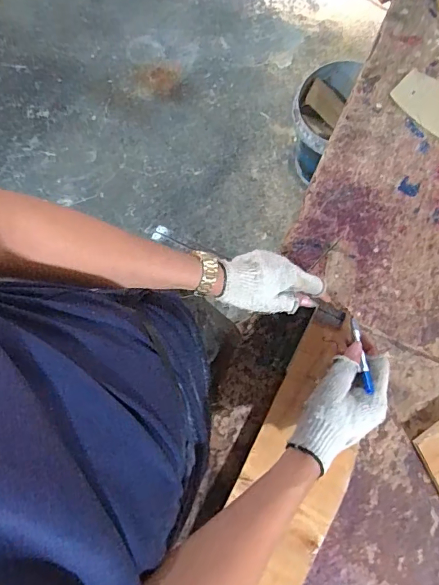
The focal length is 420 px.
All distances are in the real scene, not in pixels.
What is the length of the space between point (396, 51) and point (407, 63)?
27 millimetres

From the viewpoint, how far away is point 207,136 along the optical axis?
145.0cm

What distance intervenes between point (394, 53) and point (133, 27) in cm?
123.3

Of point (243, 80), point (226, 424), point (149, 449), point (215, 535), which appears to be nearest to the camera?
point (149, 449)

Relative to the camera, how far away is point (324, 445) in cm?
45.2

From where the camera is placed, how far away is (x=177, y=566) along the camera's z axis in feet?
1.223

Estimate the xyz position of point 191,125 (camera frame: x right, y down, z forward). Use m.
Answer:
(-0.097, -0.584, 1.448)

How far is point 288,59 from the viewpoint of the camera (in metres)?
1.424

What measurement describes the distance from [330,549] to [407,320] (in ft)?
0.985

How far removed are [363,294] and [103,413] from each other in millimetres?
398

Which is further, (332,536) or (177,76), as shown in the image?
(177,76)

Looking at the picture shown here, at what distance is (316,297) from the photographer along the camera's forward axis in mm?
555

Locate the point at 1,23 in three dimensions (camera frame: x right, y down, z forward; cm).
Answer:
(-84.9, -105.4, 163.7)

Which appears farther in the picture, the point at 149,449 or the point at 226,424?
the point at 226,424

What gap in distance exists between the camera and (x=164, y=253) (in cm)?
48.3

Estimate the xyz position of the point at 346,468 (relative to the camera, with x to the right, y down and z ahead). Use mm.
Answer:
(156, 215, 528)

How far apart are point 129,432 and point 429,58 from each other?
69.1 centimetres

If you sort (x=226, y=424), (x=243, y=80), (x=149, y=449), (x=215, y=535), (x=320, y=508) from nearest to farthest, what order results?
1. (x=149, y=449)
2. (x=215, y=535)
3. (x=320, y=508)
4. (x=226, y=424)
5. (x=243, y=80)

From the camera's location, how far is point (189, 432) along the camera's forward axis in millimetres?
448

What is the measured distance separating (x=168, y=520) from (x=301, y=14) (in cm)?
164.1

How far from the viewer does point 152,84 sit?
4.956 feet

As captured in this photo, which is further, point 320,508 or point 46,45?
point 46,45

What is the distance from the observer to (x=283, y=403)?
553mm
